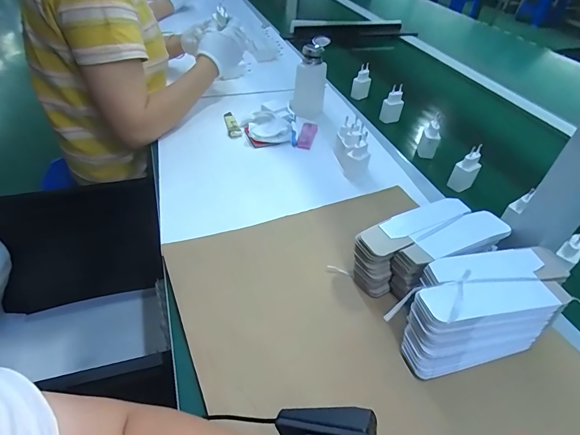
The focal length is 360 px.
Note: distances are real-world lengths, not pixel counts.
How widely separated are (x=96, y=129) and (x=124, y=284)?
15.10 inches

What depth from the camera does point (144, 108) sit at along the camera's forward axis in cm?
62.4

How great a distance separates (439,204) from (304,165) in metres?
0.29

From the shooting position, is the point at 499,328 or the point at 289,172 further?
the point at 289,172

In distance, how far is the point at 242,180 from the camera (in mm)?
711

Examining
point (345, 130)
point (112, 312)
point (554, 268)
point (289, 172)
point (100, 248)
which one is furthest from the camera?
point (112, 312)

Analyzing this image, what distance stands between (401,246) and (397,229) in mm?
23

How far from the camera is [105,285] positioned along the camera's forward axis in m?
0.86

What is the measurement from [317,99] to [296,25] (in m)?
0.57

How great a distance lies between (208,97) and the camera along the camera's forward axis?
31.37 inches

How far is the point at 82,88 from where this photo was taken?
0.62m

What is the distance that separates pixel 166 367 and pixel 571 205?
50.7cm

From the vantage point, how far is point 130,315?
36.35 inches

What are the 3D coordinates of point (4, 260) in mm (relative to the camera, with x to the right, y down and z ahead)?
(-550, 83, 677)

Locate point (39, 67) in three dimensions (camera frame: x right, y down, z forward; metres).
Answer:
(-0.431, -0.259, 0.607)

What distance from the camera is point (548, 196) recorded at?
1.348 ft

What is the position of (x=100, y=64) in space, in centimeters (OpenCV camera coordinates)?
(-30.0, -24.3, 56.3)

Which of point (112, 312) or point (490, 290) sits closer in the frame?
point (490, 290)

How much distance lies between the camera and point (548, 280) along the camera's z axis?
391 millimetres

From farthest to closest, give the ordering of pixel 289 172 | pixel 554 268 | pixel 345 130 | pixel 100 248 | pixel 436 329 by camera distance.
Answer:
1. pixel 100 248
2. pixel 289 172
3. pixel 345 130
4. pixel 554 268
5. pixel 436 329

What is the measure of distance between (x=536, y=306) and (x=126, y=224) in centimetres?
71.1

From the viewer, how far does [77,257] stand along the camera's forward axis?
78.7 centimetres

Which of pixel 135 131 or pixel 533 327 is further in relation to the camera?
pixel 135 131
